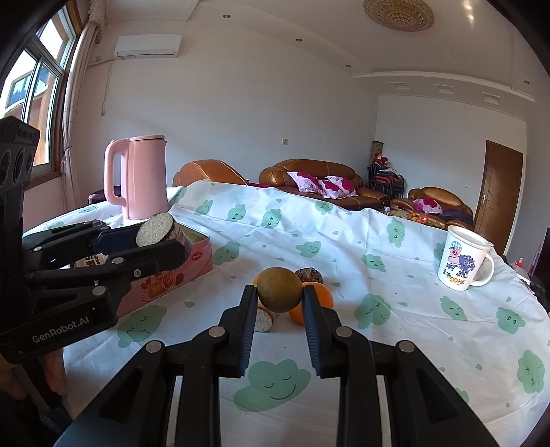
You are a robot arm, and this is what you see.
(1) Edge to edge, how wide is the round brownish-green fruit at column 279, row 286? Answer in a sentence.
Solution: I'd estimate 24 mm.
(2) how far is the round brownish-green fruit at column 279, row 286 from the smooth round orange at column 325, row 298 in real life
Tell me briefly.
Solution: About 105 mm, straight-line.
(3) What's the camera depth reading for the round brownish-green fruit at column 279, row 286? Answer in a sentence.
Solution: It's roughly 110 mm from the lens.
(4) What is the distance between the camera and the smooth round orange at column 325, row 298? Tell me briefly.
Solution: Maybe 197 mm.
